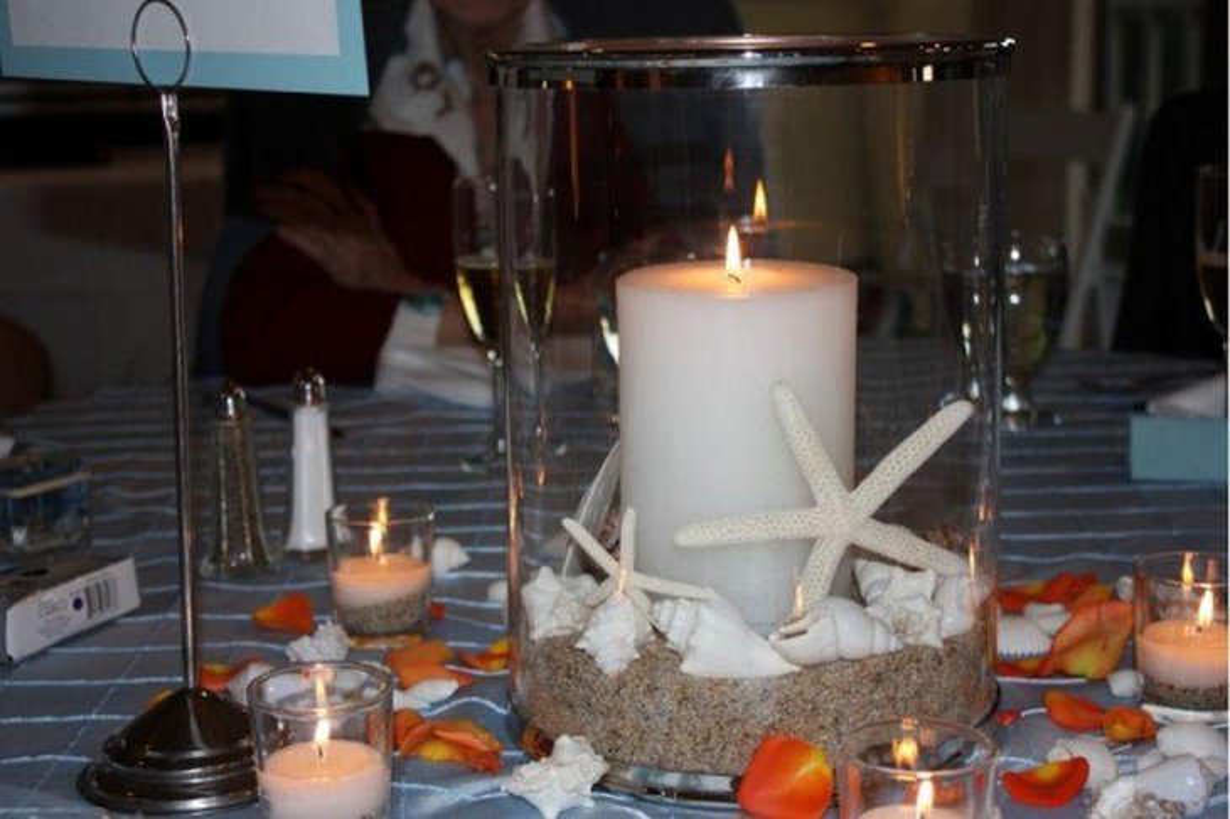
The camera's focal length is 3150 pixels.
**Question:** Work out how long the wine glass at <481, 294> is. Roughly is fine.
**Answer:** approx. 0.2 m

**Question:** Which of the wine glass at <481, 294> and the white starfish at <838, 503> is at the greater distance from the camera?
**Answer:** the wine glass

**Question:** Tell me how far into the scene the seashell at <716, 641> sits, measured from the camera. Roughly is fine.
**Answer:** approx. 1.3 m

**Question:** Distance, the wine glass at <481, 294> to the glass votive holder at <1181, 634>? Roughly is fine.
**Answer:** approx. 0.6 m

